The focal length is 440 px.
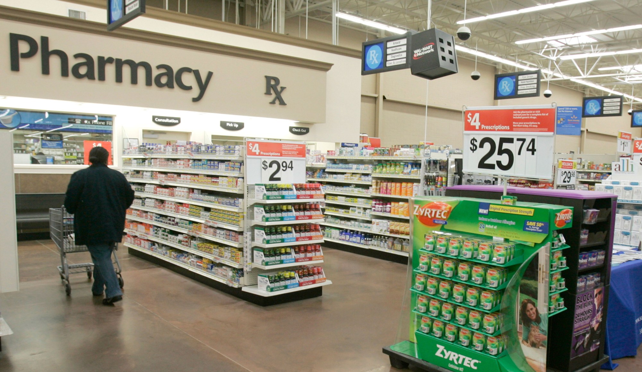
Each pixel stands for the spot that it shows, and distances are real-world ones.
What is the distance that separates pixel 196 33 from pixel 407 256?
24.9ft

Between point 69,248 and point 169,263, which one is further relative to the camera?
point 169,263

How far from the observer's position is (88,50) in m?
9.02

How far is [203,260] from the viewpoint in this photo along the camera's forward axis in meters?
6.31

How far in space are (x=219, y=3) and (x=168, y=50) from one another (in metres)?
5.01

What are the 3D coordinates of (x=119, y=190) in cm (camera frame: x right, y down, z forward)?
(-241, 5, 525)

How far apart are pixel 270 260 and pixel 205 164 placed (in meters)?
1.87

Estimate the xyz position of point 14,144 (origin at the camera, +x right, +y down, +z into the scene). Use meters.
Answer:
(-6.59, -0.90, 9.46)

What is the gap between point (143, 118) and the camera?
10625 millimetres

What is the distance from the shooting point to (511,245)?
3.16 meters

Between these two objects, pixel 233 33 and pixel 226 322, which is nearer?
pixel 226 322

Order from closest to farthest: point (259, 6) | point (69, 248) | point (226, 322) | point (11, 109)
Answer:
point (226, 322) < point (69, 248) < point (11, 109) < point (259, 6)

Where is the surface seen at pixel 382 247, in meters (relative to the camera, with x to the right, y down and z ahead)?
(1.15, 1.15, 8.27)

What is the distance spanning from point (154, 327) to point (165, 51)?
732 cm

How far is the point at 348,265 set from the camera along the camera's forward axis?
771cm

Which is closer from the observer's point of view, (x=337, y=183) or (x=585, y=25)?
(x=337, y=183)

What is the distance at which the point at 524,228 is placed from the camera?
3162 mm

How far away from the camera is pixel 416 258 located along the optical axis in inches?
150

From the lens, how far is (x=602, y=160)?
519 inches

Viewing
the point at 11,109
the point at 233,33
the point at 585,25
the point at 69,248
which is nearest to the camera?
the point at 69,248

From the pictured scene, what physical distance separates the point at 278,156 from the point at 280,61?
672 centimetres

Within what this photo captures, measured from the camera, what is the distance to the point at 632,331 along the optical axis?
4102 mm

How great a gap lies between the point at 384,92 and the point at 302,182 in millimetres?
12902
